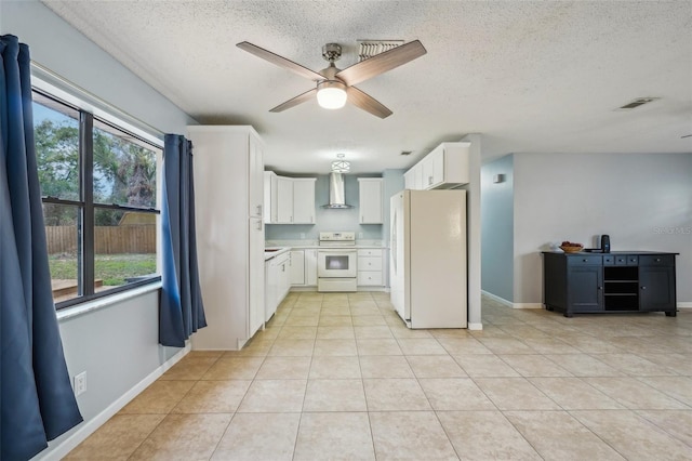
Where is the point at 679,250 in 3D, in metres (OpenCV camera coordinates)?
(5.30, 0.32, 4.95)

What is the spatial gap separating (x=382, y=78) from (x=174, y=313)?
8.53ft

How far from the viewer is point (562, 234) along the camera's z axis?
4.97 m

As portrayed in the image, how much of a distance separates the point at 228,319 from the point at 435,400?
2140mm

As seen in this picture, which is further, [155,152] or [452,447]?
[155,152]

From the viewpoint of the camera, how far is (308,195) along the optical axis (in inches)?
253

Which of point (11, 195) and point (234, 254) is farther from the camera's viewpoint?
point (234, 254)

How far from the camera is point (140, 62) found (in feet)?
7.29

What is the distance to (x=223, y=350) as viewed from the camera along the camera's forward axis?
128 inches

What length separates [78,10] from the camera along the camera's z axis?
170 centimetres

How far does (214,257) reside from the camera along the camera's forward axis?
3.22 meters

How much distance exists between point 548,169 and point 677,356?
2.92 m

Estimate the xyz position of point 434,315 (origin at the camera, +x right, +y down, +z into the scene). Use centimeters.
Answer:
(111, 107, 393)

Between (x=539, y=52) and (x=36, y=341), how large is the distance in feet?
10.9

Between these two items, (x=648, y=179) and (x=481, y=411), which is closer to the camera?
(x=481, y=411)

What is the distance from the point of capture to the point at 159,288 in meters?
2.69

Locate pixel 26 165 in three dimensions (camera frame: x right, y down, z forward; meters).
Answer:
(-1.43, -0.29, 1.40)

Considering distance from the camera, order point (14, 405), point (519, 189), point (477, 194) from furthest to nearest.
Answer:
1. point (519, 189)
2. point (477, 194)
3. point (14, 405)

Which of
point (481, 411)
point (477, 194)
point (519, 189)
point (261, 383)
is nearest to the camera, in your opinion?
point (481, 411)

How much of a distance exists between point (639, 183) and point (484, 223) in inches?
92.4

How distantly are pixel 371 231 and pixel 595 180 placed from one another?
395 centimetres

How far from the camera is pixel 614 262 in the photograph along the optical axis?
4453 millimetres

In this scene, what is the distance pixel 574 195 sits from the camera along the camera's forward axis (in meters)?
4.98
